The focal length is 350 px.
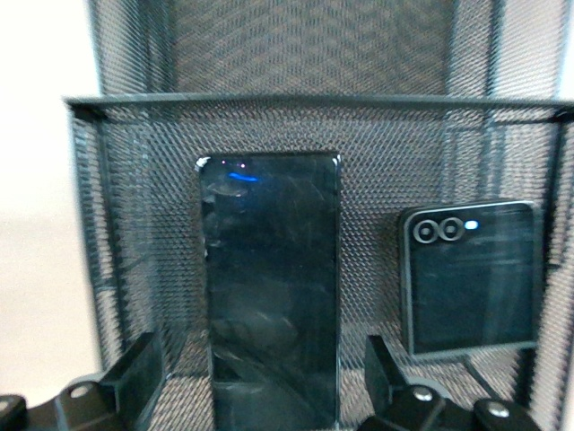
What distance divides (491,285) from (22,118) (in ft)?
1.187

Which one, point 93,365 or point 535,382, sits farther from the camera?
point 93,365

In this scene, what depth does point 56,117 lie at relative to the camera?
0.285m

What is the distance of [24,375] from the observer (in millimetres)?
321

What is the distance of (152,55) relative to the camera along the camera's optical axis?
24.1 cm

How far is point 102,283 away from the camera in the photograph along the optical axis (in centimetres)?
17.9

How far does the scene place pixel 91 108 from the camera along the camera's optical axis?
0.502ft

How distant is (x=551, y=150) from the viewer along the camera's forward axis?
18.9cm

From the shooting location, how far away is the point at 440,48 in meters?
0.297

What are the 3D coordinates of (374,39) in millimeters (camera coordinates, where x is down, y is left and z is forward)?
(-150, -72, 292)

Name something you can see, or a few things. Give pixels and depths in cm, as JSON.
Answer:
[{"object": "long slim black phone", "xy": [269, 279], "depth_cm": 17.7}, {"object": "black flip phone", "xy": [470, 279], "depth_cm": 18.3}]

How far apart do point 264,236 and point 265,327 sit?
49 mm

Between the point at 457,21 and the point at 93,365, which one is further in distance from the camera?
the point at 93,365

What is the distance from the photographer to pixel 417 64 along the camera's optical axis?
298 millimetres

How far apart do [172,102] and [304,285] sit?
0.351 ft

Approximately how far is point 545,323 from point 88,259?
0.255 m

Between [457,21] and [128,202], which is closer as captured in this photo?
[128,202]

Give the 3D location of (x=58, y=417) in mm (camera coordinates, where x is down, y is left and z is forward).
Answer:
(56, 65, 96)
